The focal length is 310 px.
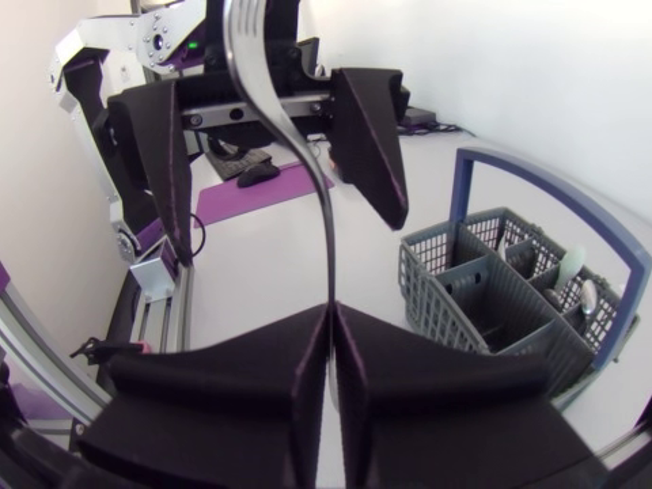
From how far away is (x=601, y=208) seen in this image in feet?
0.447

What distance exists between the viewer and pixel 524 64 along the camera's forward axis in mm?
593

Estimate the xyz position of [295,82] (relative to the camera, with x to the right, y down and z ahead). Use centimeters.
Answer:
(-1.5, -7.7, 13.3)

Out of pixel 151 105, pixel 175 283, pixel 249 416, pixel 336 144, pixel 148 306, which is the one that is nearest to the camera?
pixel 249 416

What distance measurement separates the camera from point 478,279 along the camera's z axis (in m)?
0.287

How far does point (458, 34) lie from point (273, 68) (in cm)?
99.6

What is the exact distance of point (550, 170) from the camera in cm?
63.3

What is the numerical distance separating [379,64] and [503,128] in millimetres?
833

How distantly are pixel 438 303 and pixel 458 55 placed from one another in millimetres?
952

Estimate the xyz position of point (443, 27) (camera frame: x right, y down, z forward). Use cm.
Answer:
(40.5, -74.8, 82.1)

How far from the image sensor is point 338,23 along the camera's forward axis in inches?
61.99

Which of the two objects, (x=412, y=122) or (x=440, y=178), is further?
(x=412, y=122)

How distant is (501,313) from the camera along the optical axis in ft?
0.877

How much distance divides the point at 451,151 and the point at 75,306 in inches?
73.26

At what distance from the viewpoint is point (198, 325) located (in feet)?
1.377

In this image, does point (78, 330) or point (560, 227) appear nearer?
point (560, 227)

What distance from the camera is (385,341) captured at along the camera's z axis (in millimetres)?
62

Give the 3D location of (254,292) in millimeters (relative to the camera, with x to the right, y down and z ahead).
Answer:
(-109, 75, 463)

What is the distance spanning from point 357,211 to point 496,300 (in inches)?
14.88

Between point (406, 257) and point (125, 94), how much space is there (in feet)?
0.920

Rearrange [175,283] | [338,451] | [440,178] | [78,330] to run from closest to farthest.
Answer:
[338,451] < [175,283] < [440,178] < [78,330]

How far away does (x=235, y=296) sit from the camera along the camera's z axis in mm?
461

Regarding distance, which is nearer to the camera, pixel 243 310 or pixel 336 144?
pixel 336 144
